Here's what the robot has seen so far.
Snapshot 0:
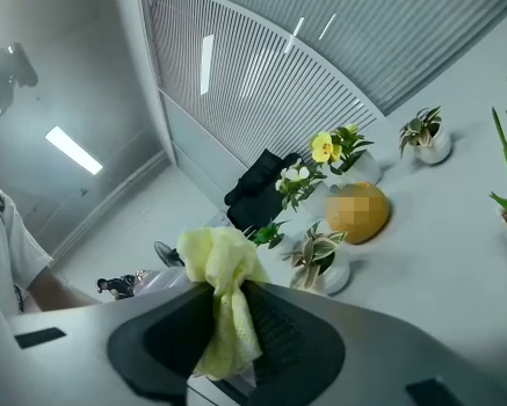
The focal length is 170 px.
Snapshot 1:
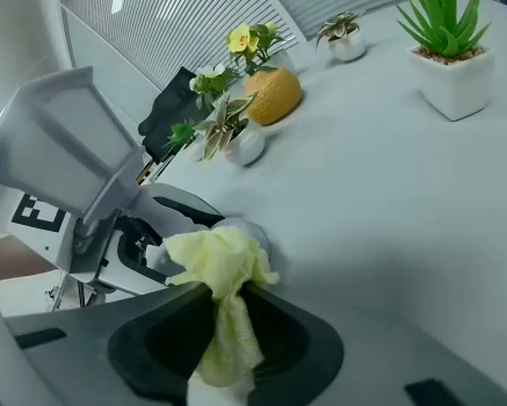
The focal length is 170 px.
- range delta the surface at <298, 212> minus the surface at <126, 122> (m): -1.89
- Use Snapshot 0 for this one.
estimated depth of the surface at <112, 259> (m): 2.81
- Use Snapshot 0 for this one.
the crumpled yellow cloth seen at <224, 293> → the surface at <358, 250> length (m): 0.23
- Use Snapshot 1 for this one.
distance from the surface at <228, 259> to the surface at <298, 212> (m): 0.07
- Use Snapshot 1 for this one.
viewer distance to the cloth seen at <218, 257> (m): 0.10
